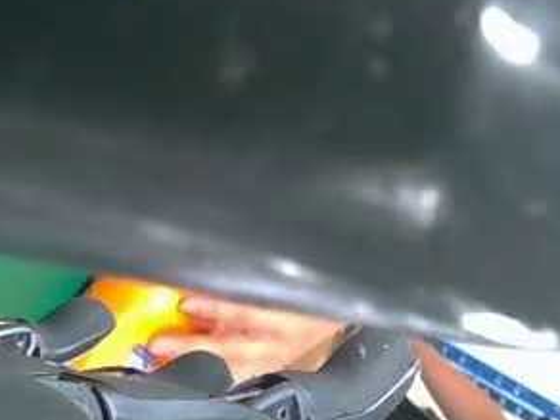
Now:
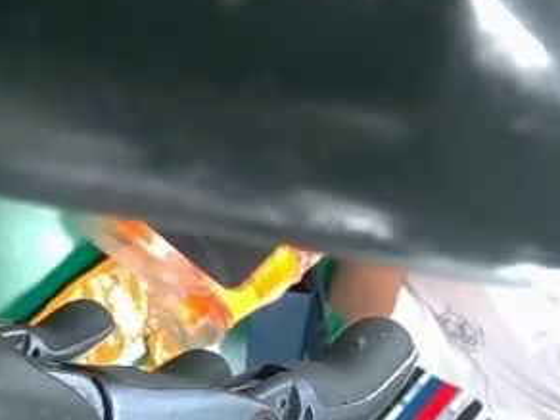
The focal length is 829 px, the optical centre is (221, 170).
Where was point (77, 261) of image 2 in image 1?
hidden
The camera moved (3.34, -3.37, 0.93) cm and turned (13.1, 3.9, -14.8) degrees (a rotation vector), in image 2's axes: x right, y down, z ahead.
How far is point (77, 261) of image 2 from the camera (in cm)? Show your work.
In image 1: hidden, so can't triangulate
Depth by eye ≈ 48.2 cm
